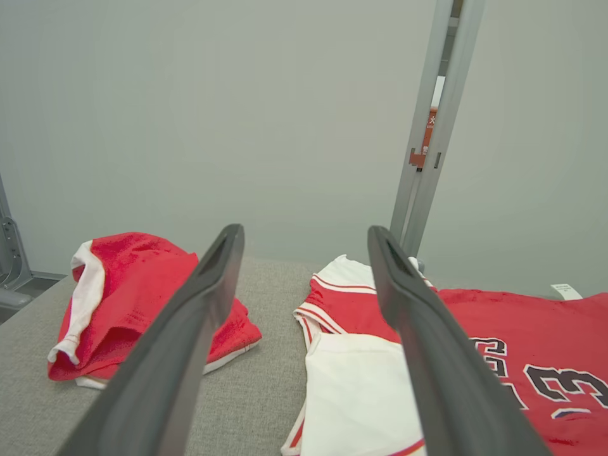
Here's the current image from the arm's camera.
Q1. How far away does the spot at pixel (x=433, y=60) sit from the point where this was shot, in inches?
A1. 23

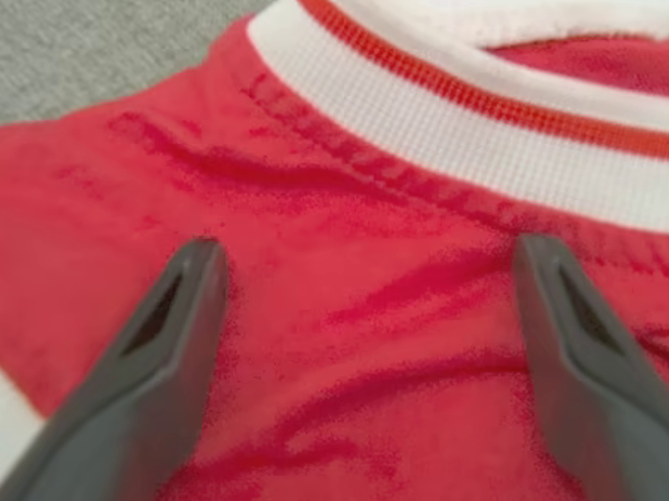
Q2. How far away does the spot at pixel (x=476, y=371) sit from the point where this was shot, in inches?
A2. 4

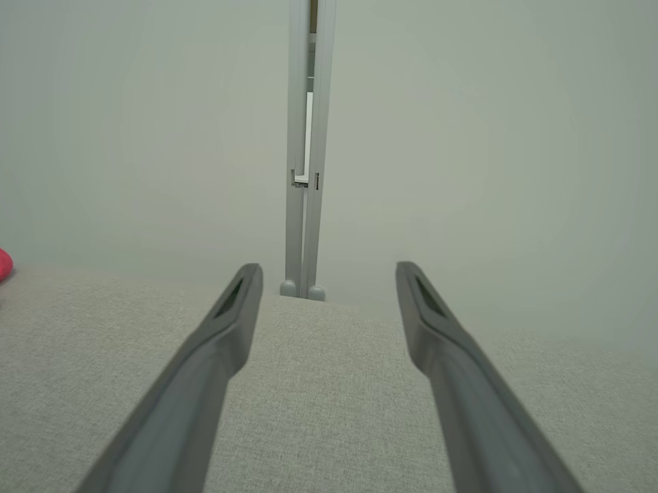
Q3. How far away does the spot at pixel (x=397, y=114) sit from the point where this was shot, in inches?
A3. 25

